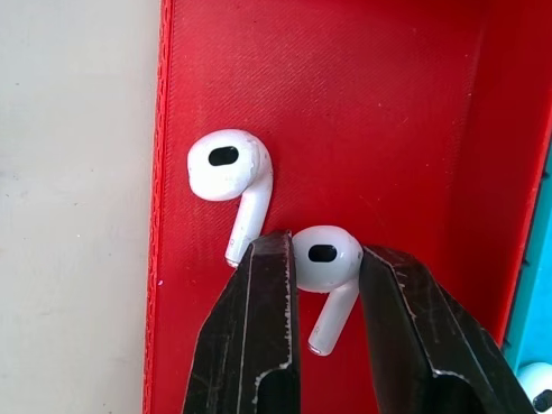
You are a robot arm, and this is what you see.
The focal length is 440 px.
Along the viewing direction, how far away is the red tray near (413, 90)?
11.1 centimetres
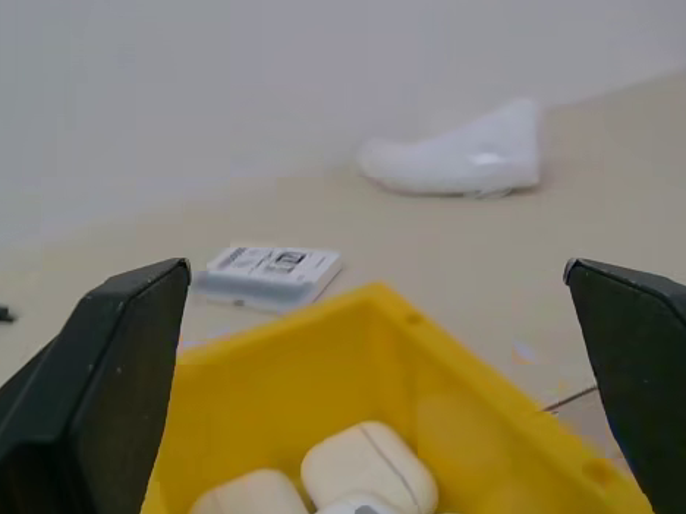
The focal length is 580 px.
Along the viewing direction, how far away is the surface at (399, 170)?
52.1 centimetres
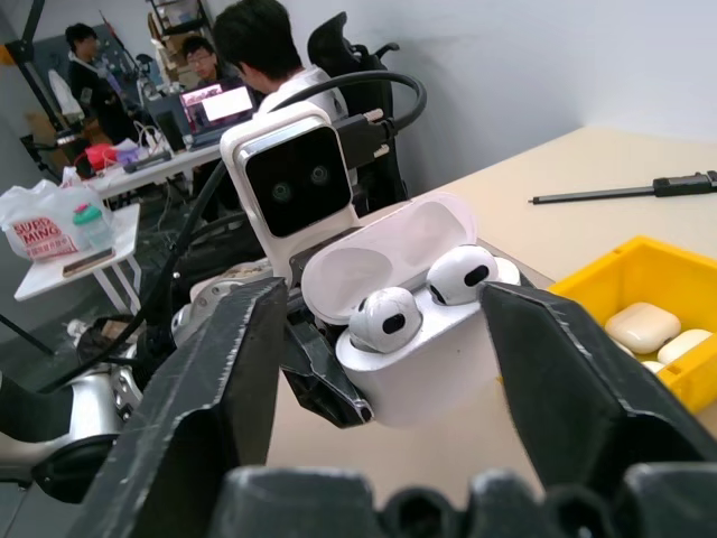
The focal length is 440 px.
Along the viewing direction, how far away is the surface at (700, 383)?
26.9 centimetres
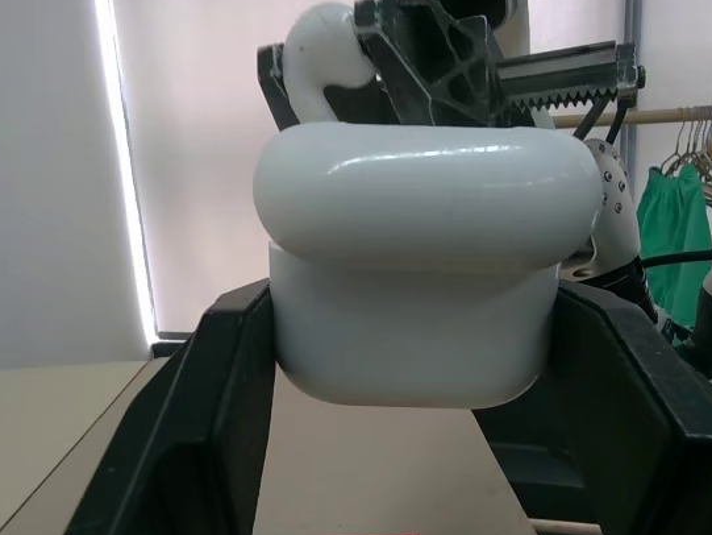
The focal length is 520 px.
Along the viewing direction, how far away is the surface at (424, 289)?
8.3 centimetres
